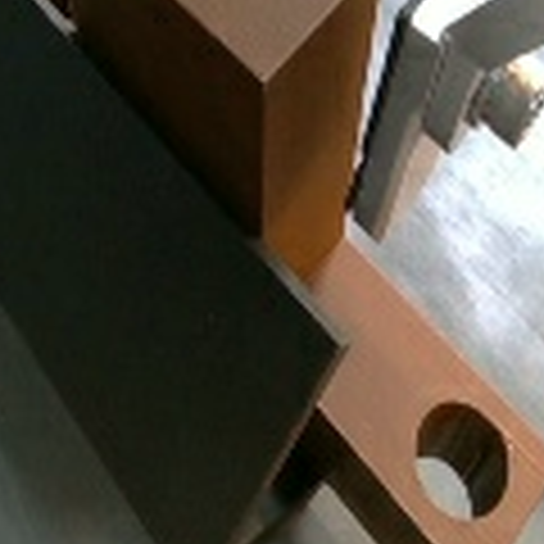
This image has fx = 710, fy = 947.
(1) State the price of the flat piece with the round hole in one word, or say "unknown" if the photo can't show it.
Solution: Unknown
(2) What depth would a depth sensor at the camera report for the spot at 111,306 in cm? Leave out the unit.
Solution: 14.8
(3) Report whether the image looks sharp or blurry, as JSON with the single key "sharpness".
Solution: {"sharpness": "blurry"}
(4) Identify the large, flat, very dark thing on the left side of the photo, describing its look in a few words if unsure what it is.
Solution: A dark, flat panel or plate
